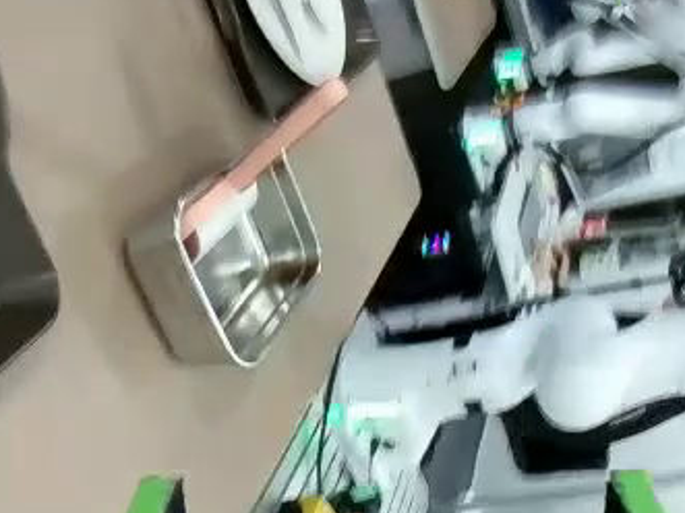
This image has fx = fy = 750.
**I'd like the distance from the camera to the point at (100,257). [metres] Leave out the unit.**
0.473

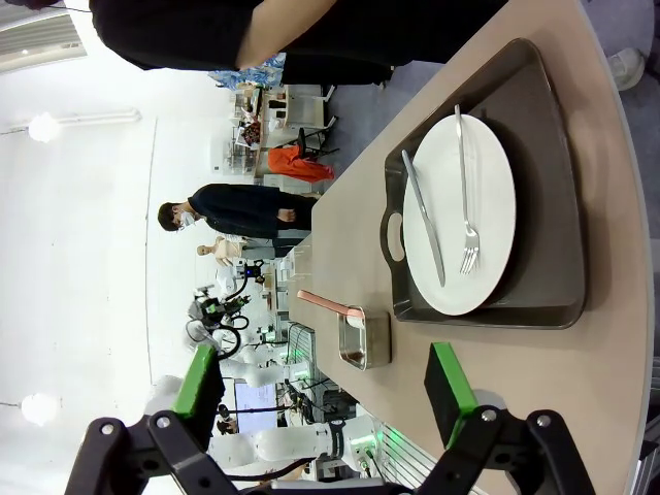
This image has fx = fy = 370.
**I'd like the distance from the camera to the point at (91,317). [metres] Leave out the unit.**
3.773

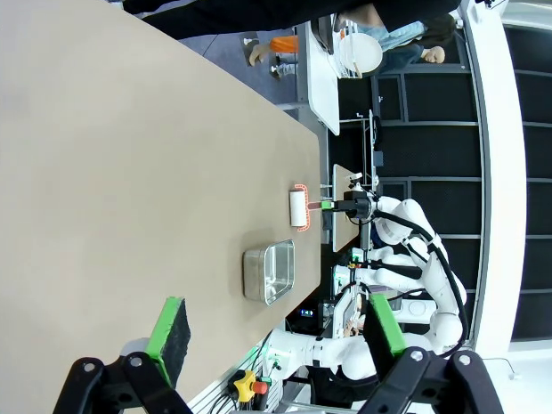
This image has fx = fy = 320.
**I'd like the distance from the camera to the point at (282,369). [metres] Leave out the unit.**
1.098

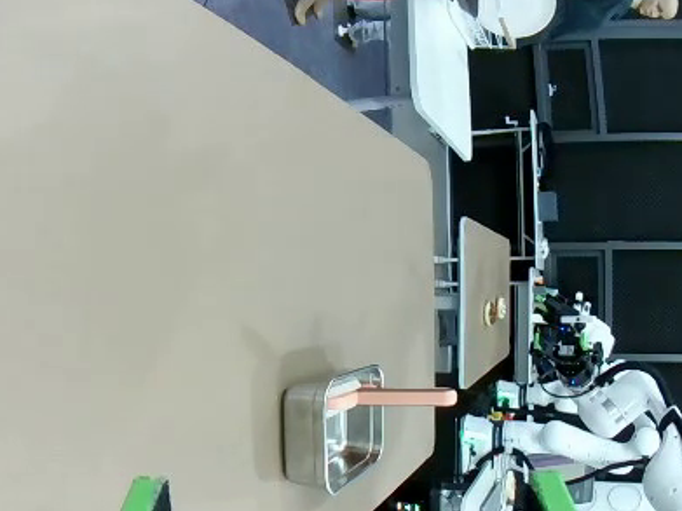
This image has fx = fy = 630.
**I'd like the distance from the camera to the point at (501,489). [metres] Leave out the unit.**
2.498

